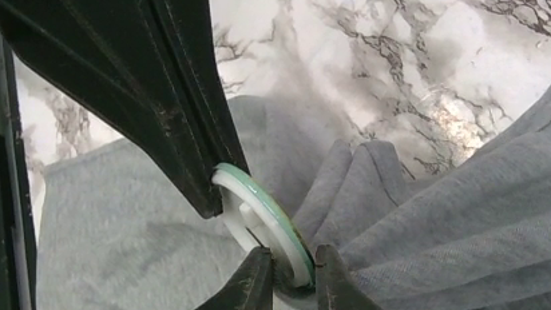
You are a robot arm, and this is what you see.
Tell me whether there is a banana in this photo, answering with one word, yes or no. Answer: No
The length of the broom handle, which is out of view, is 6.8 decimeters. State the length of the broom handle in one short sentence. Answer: The broom handle is 6.8 decimeters long.
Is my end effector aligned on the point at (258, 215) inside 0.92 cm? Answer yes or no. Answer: no
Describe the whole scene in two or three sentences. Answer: Grey cloth is spread and bunched up over a white surface with dark marble-like veins. Black gripper parts reach in from the left and the bottom, around a round object with a white side and a pale green rim. A bright patch of light shines on the surface at the upper right.
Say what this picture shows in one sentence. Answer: A black gripper is at a round, white and pale green object resting among folds of grey fabric on a marble-patterned surface.
